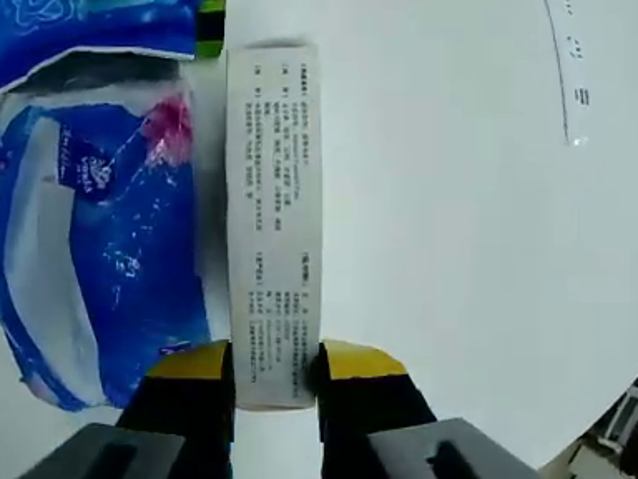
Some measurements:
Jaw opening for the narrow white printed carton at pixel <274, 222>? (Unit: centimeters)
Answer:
Roughly 2.7 cm.
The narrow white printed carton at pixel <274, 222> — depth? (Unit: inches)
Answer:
Roughly 3.9 in.
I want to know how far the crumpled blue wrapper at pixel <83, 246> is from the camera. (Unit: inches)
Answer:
Roughly 3.6 in.
